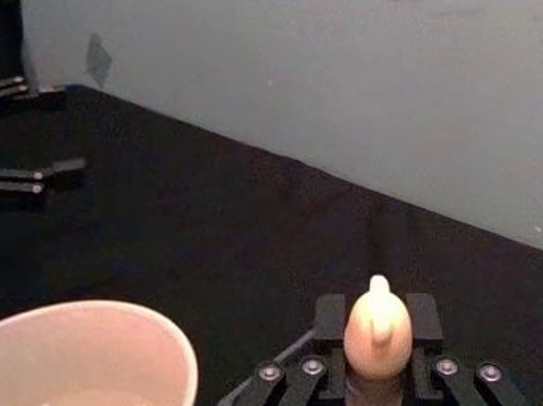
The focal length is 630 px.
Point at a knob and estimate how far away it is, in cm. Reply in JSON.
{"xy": [375, 327], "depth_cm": 13.7}
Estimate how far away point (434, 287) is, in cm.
43.3
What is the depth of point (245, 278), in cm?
45.5
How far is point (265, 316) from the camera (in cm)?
41.8
